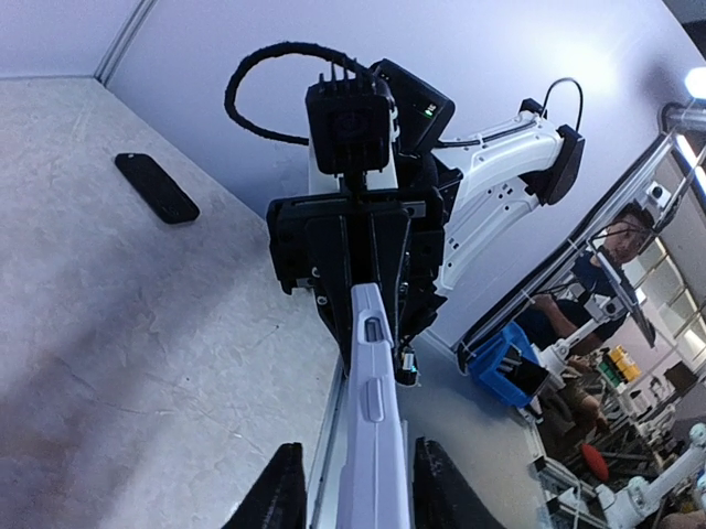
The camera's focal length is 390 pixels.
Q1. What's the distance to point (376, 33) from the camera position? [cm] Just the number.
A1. 62.4

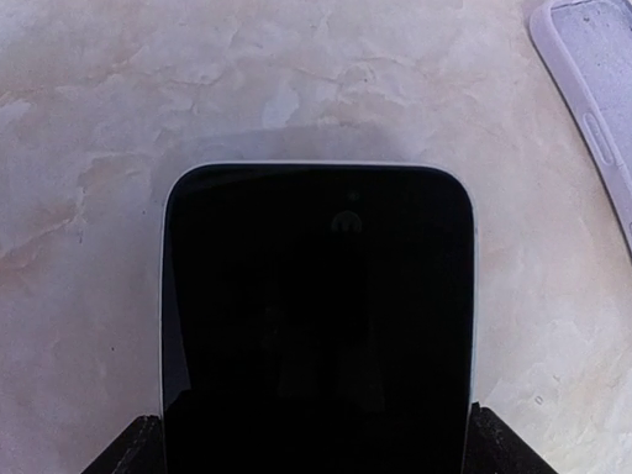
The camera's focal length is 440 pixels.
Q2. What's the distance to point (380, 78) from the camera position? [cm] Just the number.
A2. 12.0

